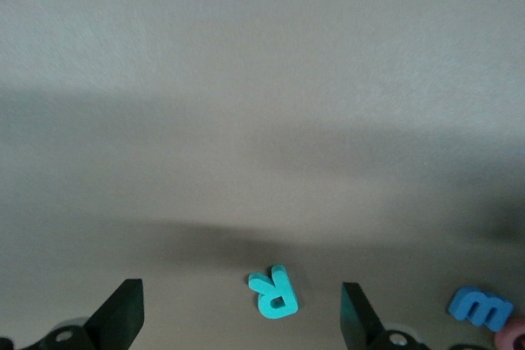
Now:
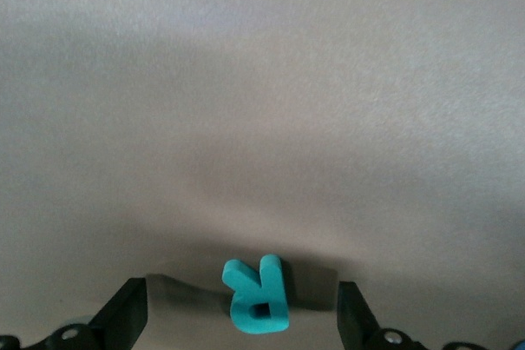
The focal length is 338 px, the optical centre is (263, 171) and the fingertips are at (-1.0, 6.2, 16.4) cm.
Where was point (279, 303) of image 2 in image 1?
[290, 295]
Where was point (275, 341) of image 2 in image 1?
[291, 322]
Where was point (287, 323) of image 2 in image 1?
[297, 307]
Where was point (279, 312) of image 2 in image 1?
[291, 300]
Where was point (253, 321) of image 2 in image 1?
[273, 310]
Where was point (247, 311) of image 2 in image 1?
[269, 303]
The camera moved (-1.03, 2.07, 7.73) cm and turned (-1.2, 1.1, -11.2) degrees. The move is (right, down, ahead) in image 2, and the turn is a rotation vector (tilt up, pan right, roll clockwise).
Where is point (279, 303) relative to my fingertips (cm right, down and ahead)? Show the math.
Same point in image 1: (290, 295)
Lens distortion: small, but the shift is too small to rely on once the turn is undone
Estimated depth ≈ 14.5 cm
Right of the camera = (x − centre x) × depth / focal length = (279 − 263) × 14.5 / 338 = 0.7 cm
Down from the camera = (y − centre y) × depth / focal length = (303 − 171) × 14.5 / 338 = 5.7 cm
From the fingertips = (right, down, depth) − fingertips = (0.7, 5.7, 14.5) − (-1.0, 6.2, 16.4) = (1.7, -0.5, -1.9) cm
If I closed now, would that point be between the fingertips? yes
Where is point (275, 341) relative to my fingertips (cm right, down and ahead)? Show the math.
Same point in image 1: (291, 322)
Lens distortion: small
Without the rotation = (291, 322) rotated by (1.2, -1.1, 11.2) degrees = (255, 315)
Disparity in y = 315 − 341 = -26 px
Pixels from centre = 315 − 171 = 144 px
Depth = (focal length × move down − pixels from centre × move ahead) / disparity = (338 × 2.07 − 144 × 7.73) / (-26) = (699.66 − 1113.12) / (-26) = -413.46 / (-26) = 15.9 cm
Right of the camera = (x − centre x) × depth / focal length = (275 − 263) × 15.9 / 338 = 0.6 cm
Down from the camera = (y − centre y) × depth / focal length = (341 − 171) × 15.9 / 338 = 8.0 cm
From the fingertips = (right, down, depth) − fingertips = (0.6, 8.0, 15.9) − (-1.0, 6.2, 16.4) = (1.6, 1.8, -0.5) cm
If I closed now, would that point be between the fingertips? maybe
